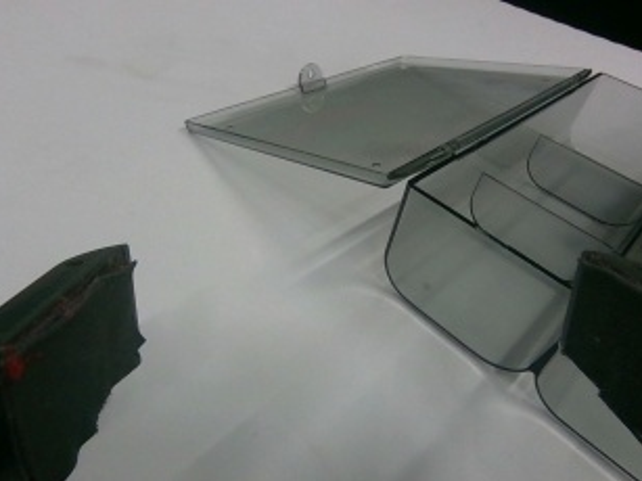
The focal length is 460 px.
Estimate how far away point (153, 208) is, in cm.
18.4
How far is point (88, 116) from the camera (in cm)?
22.5
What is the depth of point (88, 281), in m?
0.07
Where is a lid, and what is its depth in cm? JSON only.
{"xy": [377, 122], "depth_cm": 25.7}
